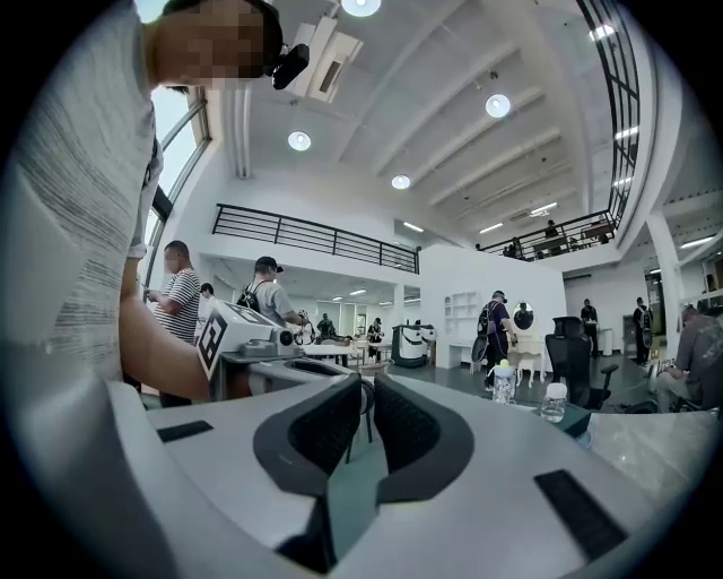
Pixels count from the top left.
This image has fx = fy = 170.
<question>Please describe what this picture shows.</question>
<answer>A fisheye view past the dark jaws of a gripper shows a bright, high-ceilinged hall with a railed upper level, where several people are standing or working near tables and equipment.</answer>
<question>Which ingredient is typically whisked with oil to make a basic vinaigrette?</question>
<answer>Vinegar</answer>
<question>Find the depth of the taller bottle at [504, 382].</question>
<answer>1.7 feet.</answer>
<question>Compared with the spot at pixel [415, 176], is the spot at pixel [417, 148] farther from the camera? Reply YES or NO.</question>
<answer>NO.</answer>
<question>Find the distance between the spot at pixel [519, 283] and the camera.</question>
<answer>9.9 feet.</answer>
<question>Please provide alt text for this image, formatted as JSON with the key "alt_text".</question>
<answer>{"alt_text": "Wide-angle view from a gripper in a spacious white workspace with round ceiling lights, a balcony and several people in the background."}</answer>
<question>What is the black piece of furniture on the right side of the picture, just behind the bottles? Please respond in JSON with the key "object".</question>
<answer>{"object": "office chair"}</answer>
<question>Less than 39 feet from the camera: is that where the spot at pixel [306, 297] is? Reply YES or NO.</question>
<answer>YES.</answer>
